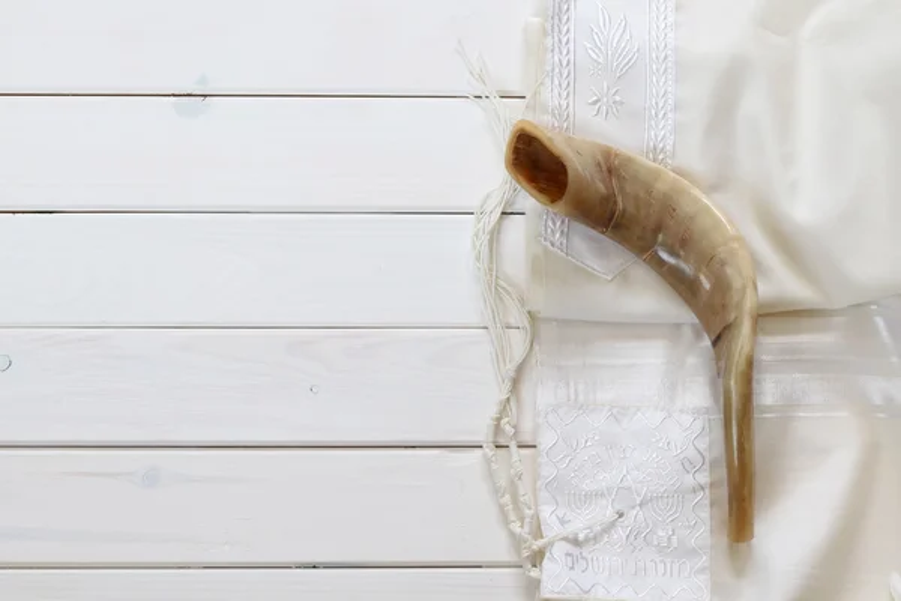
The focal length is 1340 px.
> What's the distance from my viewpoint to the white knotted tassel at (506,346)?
approximately 0.898 m
